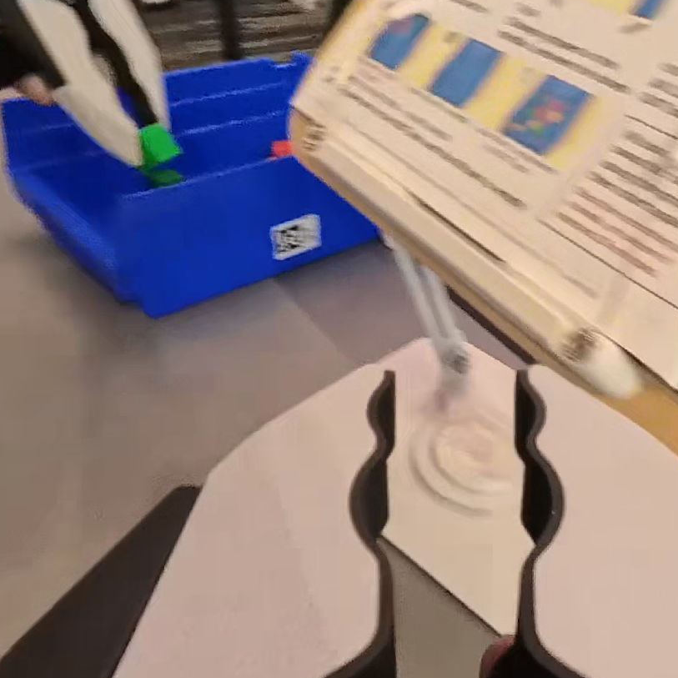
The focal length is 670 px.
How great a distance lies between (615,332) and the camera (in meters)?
0.222

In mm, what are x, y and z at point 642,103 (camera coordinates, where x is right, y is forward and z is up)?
(120, 255, 90)

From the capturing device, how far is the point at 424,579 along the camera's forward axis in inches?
13.57

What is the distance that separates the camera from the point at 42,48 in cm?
39.5

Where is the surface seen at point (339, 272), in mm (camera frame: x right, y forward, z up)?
(8, 597, 52)

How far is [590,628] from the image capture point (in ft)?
0.220

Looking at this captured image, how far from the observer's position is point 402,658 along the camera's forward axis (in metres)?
0.309

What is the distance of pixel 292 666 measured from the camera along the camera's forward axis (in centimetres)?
6.8

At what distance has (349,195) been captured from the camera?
0.346 metres

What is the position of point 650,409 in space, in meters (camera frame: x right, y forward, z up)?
(0.107, 0.212, -0.025)

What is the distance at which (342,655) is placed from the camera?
6.8 cm

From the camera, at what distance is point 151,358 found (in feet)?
1.666
